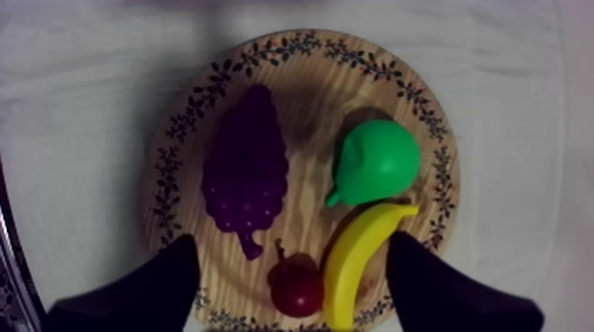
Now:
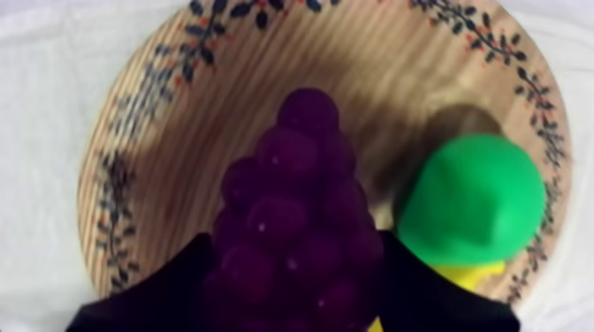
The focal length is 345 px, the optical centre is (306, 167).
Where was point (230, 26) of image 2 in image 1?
[232, 76]
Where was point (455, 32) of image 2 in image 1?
[353, 66]
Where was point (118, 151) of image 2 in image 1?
[171, 148]
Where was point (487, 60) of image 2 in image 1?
[375, 79]
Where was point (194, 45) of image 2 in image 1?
[215, 87]
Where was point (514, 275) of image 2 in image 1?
[431, 221]
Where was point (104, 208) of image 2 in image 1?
[161, 186]
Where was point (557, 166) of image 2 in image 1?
[441, 139]
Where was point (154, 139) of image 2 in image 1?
[194, 139]
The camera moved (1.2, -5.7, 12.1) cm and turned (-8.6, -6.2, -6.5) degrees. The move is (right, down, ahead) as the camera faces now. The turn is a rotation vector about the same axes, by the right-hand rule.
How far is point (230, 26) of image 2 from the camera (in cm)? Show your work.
Match in image 1: (232, 76)
Lens distortion: too large to triangulate
Estimated depth ≈ 13.0 cm
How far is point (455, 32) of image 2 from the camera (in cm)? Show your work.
Match in image 1: (353, 66)
Lens distortion: too large to triangulate
Estimated depth ≈ 14.3 cm
